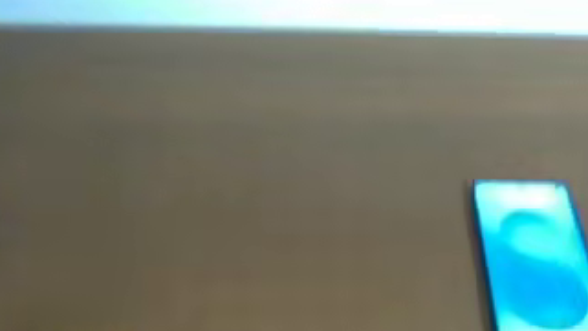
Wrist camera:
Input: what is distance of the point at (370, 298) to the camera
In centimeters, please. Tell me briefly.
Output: About 38.0 centimeters from the camera.
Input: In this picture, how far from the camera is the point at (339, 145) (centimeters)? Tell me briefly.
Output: The camera is 49.0 centimeters from the point at (339, 145).
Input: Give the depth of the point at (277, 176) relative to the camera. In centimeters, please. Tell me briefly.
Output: About 46.7 centimeters.
